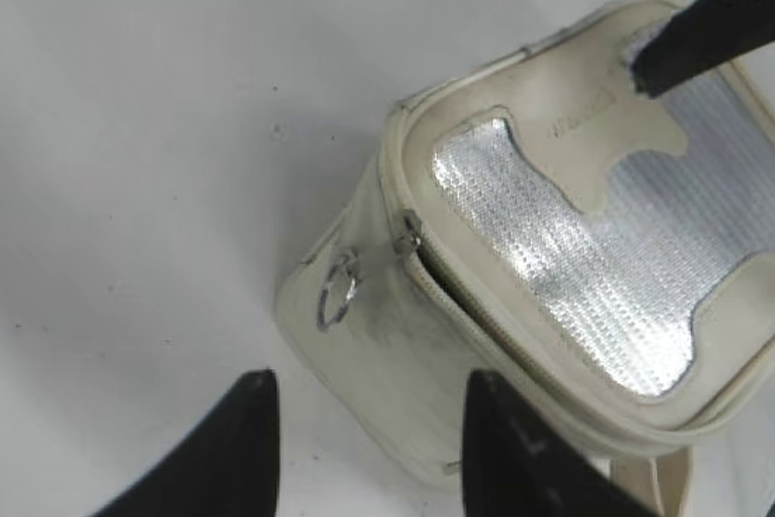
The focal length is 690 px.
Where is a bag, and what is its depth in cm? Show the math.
Position in the image: (558, 229)
Opposite edges: (384, 135), (759, 385)
Size in the image = √((759 − 384)² + (385 − 135)²) = 451 px
Actual size ≈ 15.0 cm
Depth = focal length × actual size / size in the image = 690 × 15.0 / 451 = 22.9 cm
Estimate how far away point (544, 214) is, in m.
0.230
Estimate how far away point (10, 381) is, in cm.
27.6
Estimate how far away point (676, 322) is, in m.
0.230
